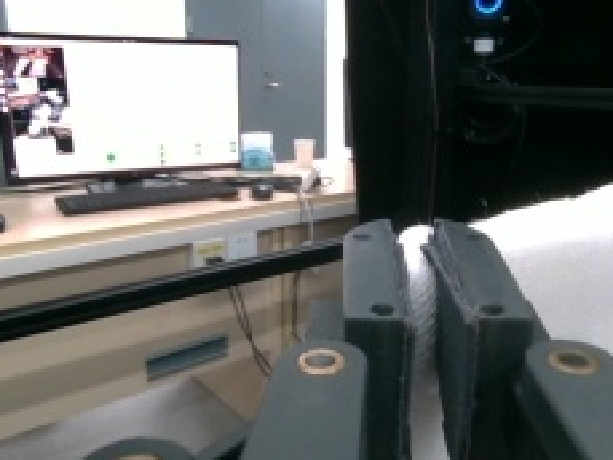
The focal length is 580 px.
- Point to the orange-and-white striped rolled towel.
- I don't see the orange-and-white striped rolled towel anywhere in the frame.
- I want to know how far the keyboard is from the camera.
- The depth is 1.48 m.
